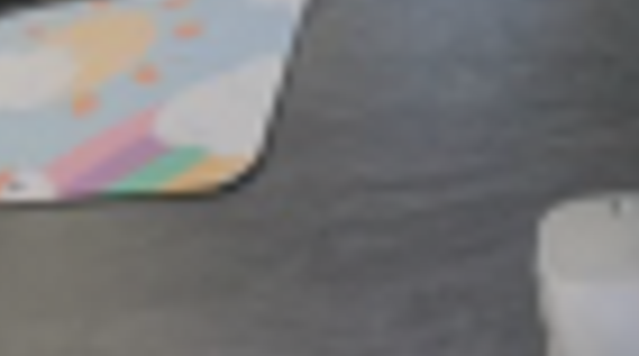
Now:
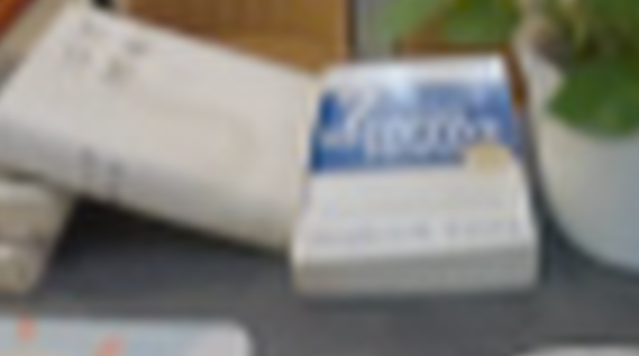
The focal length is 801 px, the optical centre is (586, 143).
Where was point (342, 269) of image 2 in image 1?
out of view
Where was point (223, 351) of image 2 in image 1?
out of view
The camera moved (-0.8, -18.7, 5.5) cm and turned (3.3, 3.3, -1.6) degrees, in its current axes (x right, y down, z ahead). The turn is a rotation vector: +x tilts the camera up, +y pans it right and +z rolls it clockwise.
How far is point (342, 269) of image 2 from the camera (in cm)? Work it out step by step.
Match in image 1: out of view, so can't triangulate
Depth ≈ 42.8 cm
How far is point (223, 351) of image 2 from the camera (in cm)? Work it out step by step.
Match in image 1: out of view, so can't triangulate
Depth ≈ 39.0 cm
